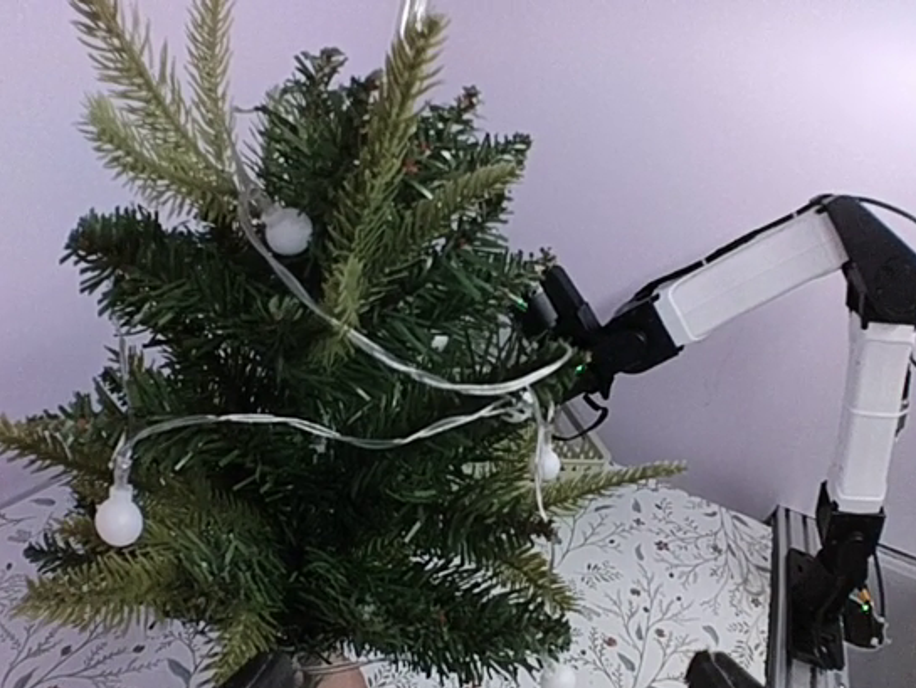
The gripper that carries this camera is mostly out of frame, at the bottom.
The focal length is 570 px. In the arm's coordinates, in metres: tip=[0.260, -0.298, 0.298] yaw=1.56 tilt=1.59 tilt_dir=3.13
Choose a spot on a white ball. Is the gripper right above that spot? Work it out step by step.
White ball: at (118, 520)
Where the gripper would land: below the picture
Gap right in the picture ≈ -0.109 m
Gap up in the picture ≈ 0.053 m
Picture right, in the arm's axes = (cos(yaw), sin(yaw)) = (cos(1.56), sin(1.56)) = (0.011, 1.000)
Picture up, in the arm's axes = (-sin(yaw), cos(yaw)) = (-1.000, 0.011)
Move = gap right * picture right + gap up * picture up = -0.109 * (0.011, 1.000) + 0.053 * (-1.000, 0.011) = (-0.054, -0.108) m
Target = tip + move = (0.260, -0.298) + (-0.054, -0.108) = (0.206, -0.406) m
Length of the move = sqrt((-0.054)^2 + (-0.108)^2) = 0.121 m
Lined up (within 0.02 m)? 0.121 >= 0.02, so no
